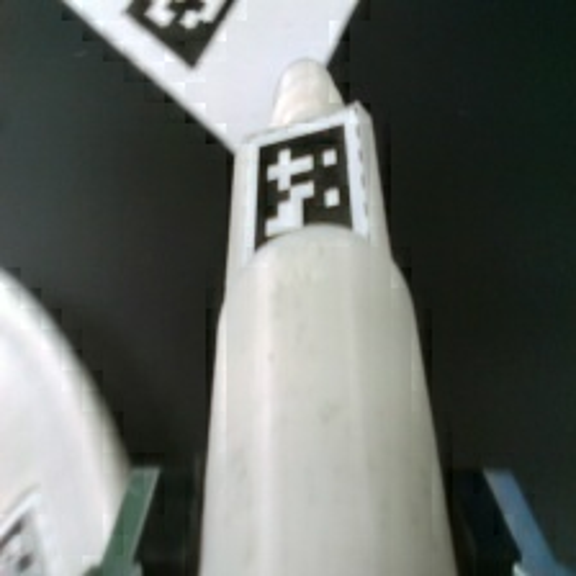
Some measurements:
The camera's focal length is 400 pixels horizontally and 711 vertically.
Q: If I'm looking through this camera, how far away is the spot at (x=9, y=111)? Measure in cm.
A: 18.6 centimeters
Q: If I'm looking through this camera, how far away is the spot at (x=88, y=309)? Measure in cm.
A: 15.2 centimeters
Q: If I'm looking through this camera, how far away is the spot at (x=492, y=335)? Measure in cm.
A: 13.8 centimeters
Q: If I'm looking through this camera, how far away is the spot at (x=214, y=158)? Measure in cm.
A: 17.0 centimeters
